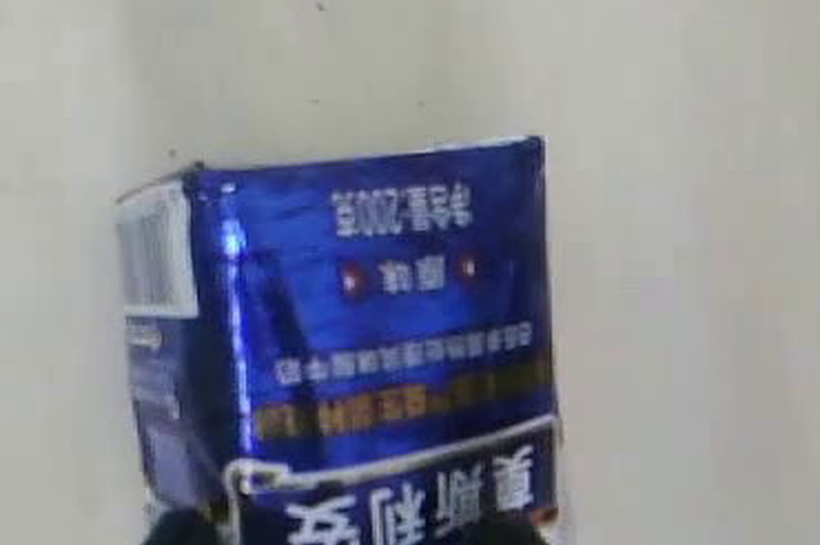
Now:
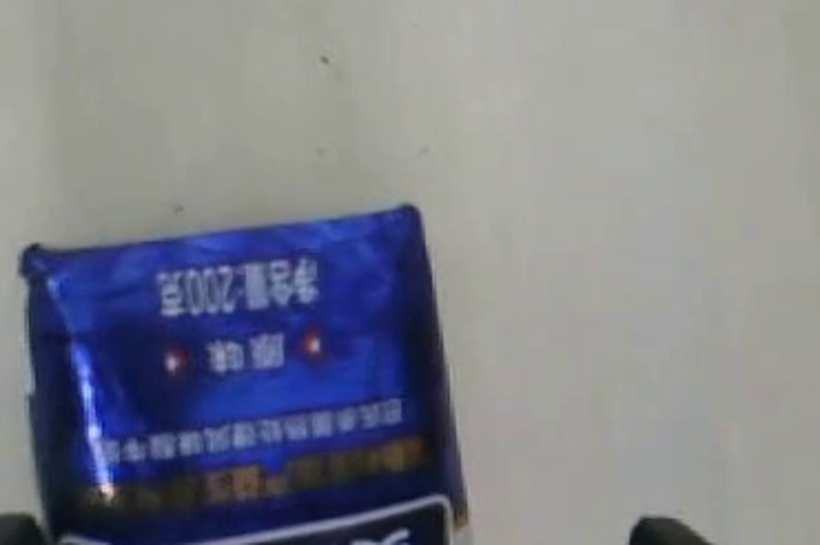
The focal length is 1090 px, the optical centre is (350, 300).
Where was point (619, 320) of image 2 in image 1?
[640, 273]
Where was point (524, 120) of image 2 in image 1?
[550, 65]
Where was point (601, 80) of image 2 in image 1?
[631, 27]
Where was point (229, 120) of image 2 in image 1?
[250, 55]
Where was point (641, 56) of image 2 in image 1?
[673, 3]
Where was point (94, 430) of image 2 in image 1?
moved
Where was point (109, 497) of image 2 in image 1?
moved
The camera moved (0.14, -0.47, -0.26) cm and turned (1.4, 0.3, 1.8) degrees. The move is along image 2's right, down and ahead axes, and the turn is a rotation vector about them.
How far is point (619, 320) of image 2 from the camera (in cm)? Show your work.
Same point in image 1: (640, 273)
Lens distortion: small
With the camera's turn undone = (640, 273) rotated by (-1.4, -0.3, -1.8) degrees = (633, 291)
Parallax in y = 291 - 320 = -29 px
Pixels from centre = 291 - 300 = -9 px
Depth = (focal length * move down - pixels from centre * move ahead) / parallax = (1090 * (-0.47) - (-9) * (-0.26)) / (-29) = (-512.3 - 2.34) / (-29) = -514.64 / (-29) = 17.7 cm
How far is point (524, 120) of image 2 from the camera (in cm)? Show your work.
Same point in image 1: (550, 65)
Lens distortion: small
With the camera's turn undone = (550, 65) rotated by (-1.4, -0.3, -1.8) degrees = (536, 87)
Parallax in y = 87 - 120 = -33 px
Pixels from centre = 87 - 300 = -213 px
Depth = (focal length * move down - pixels from centre * move ahead) / parallax = (1090 * (-0.47) - (-213) * (-0.26)) / (-33) = (-512.3 - 55.38) / (-33) = -567.68 / (-33) = 17.2 cm
